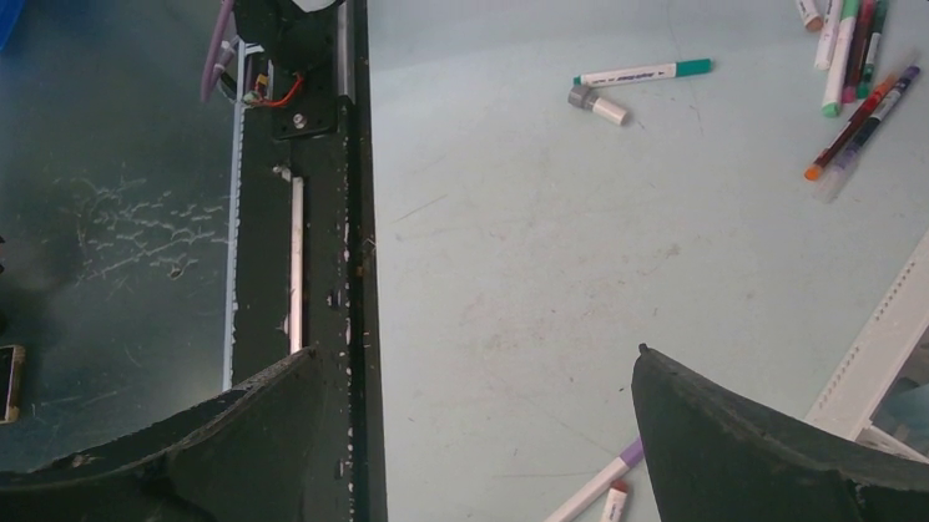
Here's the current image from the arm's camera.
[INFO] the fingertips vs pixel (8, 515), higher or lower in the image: Higher.
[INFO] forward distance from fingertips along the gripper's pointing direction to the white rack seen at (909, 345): 4 inches.
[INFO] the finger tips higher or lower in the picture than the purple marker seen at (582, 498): Higher.
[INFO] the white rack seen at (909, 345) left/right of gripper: Right.
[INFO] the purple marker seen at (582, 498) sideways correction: 3 inches to the right.
